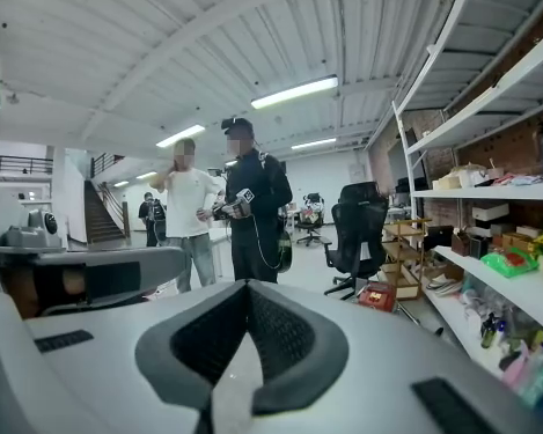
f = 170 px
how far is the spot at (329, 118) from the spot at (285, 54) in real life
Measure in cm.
About 241.5 centimeters.
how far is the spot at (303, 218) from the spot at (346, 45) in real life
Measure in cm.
About 341.6 centimeters.
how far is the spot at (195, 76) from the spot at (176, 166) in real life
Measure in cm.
About 152.6 centimeters.
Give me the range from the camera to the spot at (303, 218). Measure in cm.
Approximately 419.8 centimeters.
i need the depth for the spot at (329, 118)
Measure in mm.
3723 millimeters from the camera.
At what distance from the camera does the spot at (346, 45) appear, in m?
Approximately 1.519 meters.
